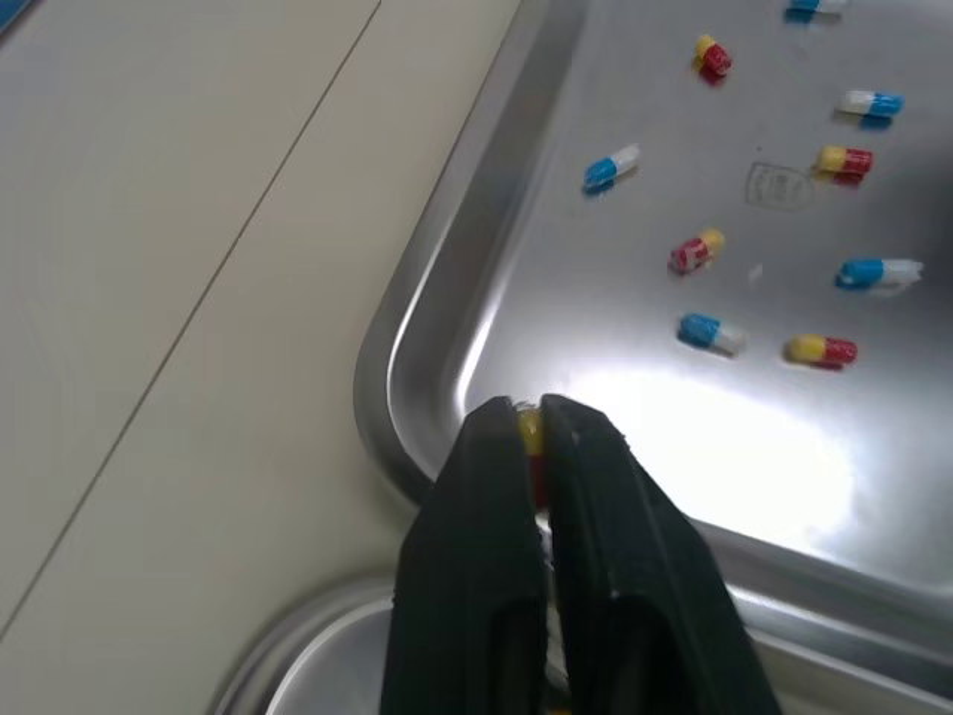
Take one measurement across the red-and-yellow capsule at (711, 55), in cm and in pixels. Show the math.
Real span ~ 1.8 cm
Endpoints: (697, 41), (727, 71)
Span in pixels = sqrt((727 - 697)**2 + (71 - 41)**2) = 42 px
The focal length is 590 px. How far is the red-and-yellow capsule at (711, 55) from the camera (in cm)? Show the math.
Distance = focal length * real span / span in pixels = 590 * 1.8 / 42 = 25.3 cm
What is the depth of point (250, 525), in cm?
16.8
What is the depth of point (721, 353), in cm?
18.5
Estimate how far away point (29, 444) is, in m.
0.188
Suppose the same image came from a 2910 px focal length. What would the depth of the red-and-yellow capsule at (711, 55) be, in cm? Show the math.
Distance = focal length * real span / span in pixels = 2910 * 1.8 / 42 = 124.7 cm
